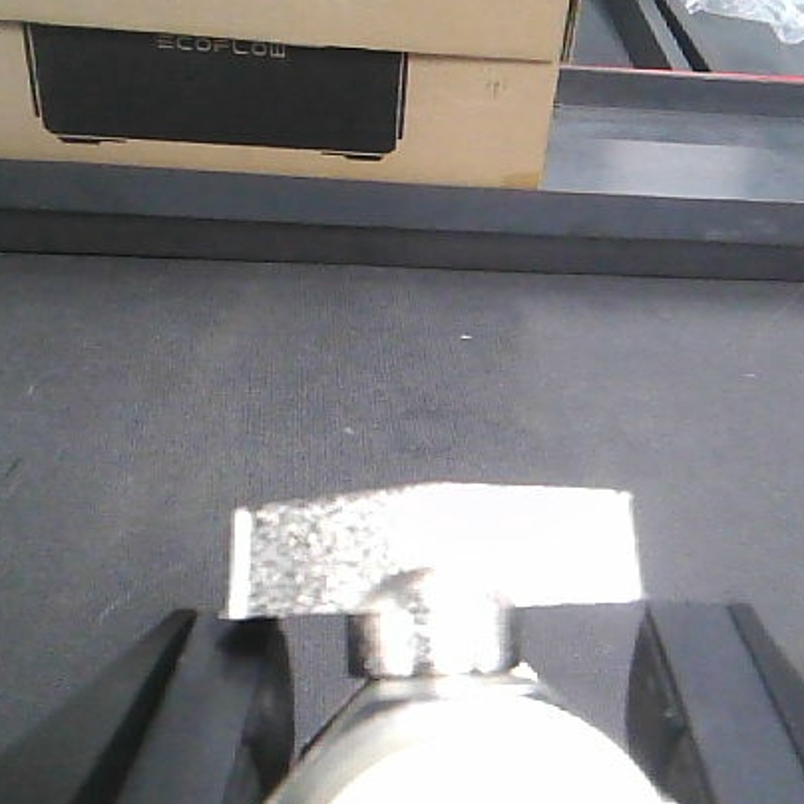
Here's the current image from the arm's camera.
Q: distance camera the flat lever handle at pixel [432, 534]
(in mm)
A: Roughly 105 millimetres.
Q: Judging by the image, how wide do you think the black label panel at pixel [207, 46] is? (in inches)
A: Something like 2.9 inches.
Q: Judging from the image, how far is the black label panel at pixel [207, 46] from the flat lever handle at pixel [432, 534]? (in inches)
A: Around 24.6 inches.
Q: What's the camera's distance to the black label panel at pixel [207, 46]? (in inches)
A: About 25.9 inches.
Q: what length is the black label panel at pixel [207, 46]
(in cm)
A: Roughly 25.0 centimetres.
